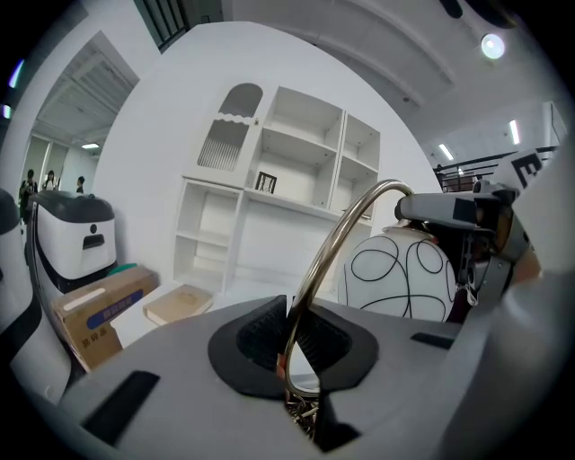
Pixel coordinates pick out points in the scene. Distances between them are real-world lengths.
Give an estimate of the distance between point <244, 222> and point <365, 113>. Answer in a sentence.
The straight-line distance between point <244, 222> and point <365, 113> is 136.4 centimetres.

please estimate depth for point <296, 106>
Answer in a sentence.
In camera coordinates, point <296, 106> has a depth of 66.3 centimetres.

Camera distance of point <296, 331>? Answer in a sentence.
The distance between the lens and point <296, 331> is 8.7 centimetres.

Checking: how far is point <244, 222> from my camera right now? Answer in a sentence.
From the viewpoint of this photo, point <244, 222> is 79.4 centimetres away.

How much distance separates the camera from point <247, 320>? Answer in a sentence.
The camera sees point <247, 320> at a depth of 6.5 centimetres.

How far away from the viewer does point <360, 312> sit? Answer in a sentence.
The picture puts point <360, 312> at a depth of 7.2 centimetres.

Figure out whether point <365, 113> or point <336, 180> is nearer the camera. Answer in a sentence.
In the comparison between point <336, 180> and point <365, 113>, the closer to the camera is point <336, 180>.

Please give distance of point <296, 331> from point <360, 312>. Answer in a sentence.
Point <296, 331> and point <360, 312> sit about 4.8 centimetres from each other.

